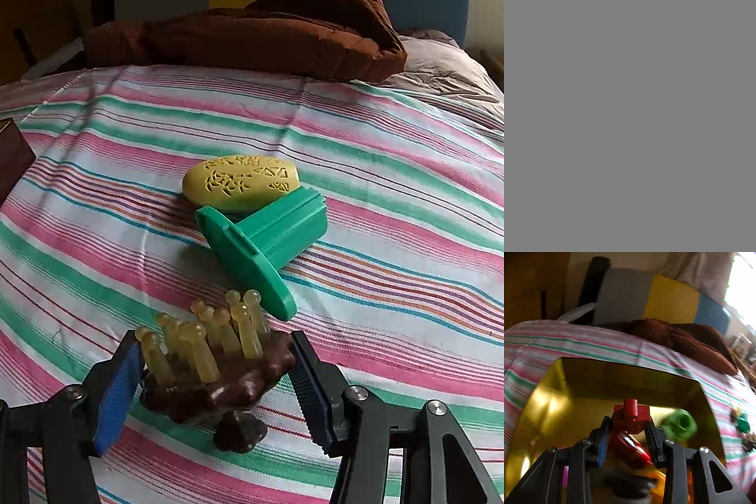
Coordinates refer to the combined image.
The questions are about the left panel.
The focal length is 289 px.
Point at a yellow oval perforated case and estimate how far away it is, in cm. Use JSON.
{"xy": [240, 182], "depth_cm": 16.7}
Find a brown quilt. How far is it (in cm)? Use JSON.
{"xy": [254, 35], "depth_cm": 25.1}
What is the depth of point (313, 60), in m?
0.245
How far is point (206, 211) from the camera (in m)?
0.148
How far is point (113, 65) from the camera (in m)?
0.365
